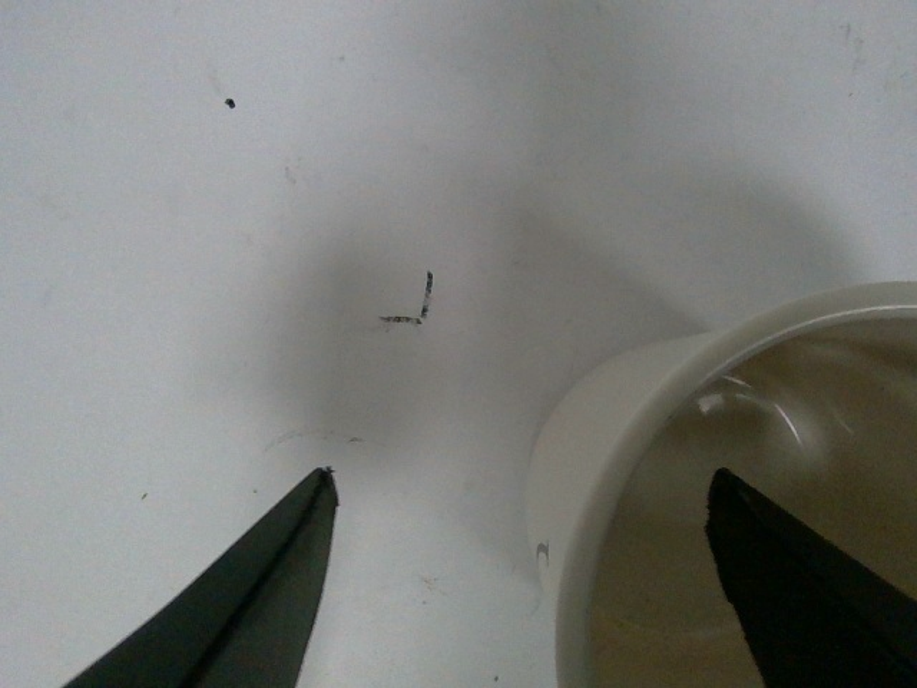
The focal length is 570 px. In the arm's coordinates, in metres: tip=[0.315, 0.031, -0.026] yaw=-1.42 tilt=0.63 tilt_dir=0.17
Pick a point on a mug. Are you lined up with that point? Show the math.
Mug: pixel (616, 475)
Going straight down, the gripper lands at: (490, 451)
Gap right in the image ≈ 0.014 m
Gap up in the image ≈ 0.001 m
Image right, in the arm's axes = (cos(yaw), sin(yaw)) = (cos(-1.42), sin(-1.42)) = (0.150, -0.989)
Image up, in the arm's axes = (-sin(yaw), cos(yaw)) = (0.989, 0.150)
Move = gap right · image right + gap up · image up = 0.014 · (0.150, -0.989) + 0.001 · (0.989, 0.150) = (0.003, -0.014) m
Goal = tip + move = (0.315, 0.031) + (0.003, -0.014) = (0.318, 0.017) m
Length of the move = √(0.003² + (-0.014)²) = 0.014 m
Lined up (within 0.02 m)? 0.014 < 0.02, so yes
